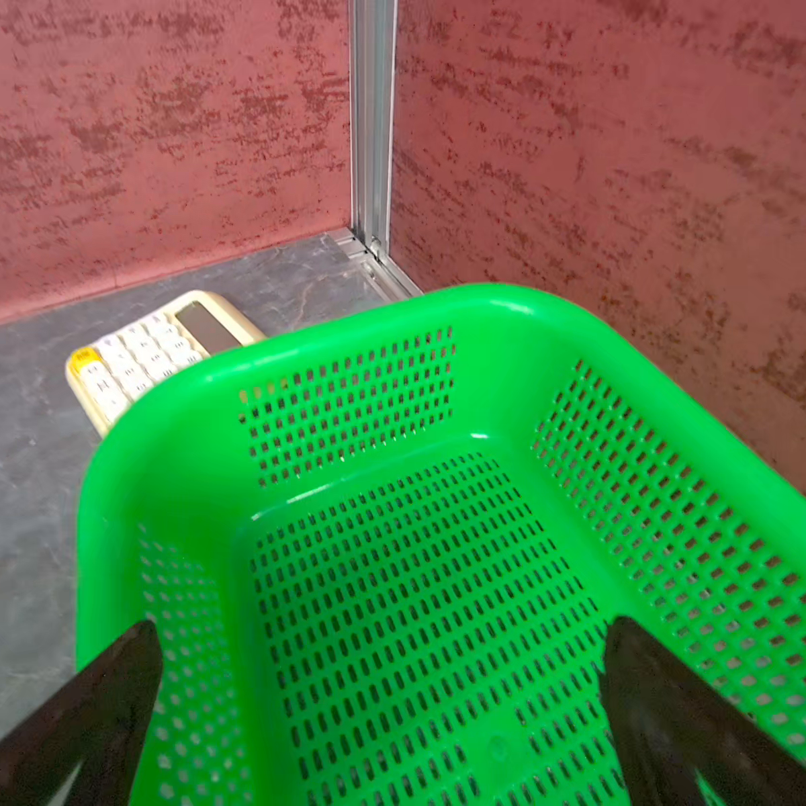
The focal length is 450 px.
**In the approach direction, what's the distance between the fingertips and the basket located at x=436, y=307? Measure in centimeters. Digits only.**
19

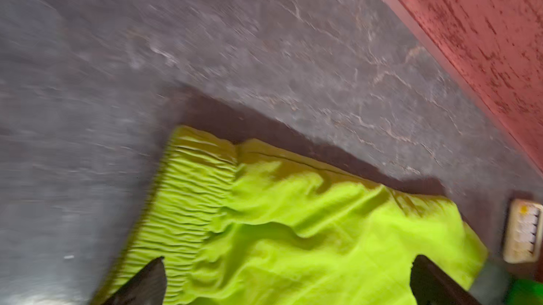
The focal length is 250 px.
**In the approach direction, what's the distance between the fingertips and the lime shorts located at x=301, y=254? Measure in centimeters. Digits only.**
11

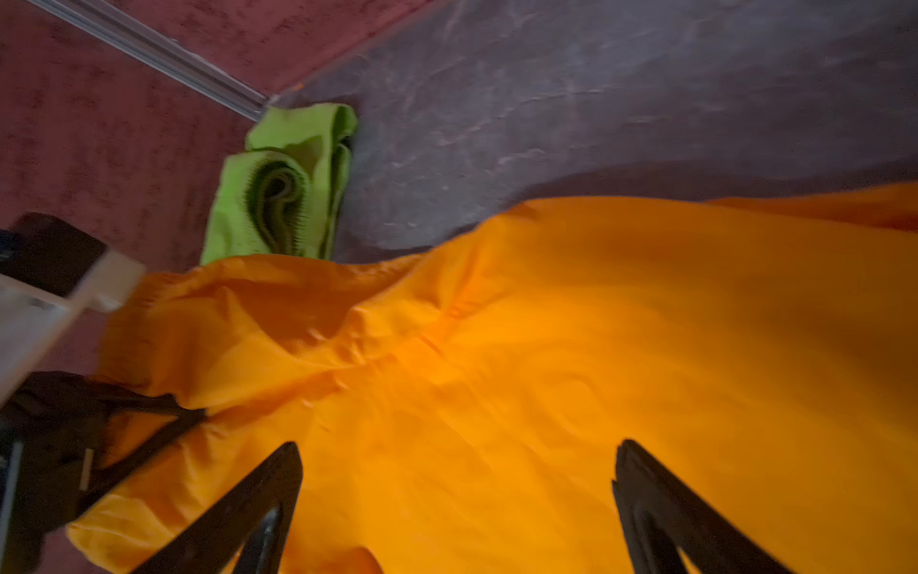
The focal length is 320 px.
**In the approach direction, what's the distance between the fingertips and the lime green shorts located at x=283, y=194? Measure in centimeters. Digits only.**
32

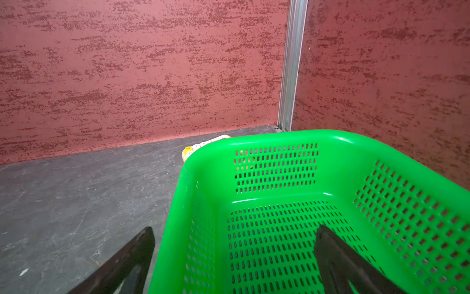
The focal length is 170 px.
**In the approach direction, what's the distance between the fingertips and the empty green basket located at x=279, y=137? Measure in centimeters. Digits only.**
15

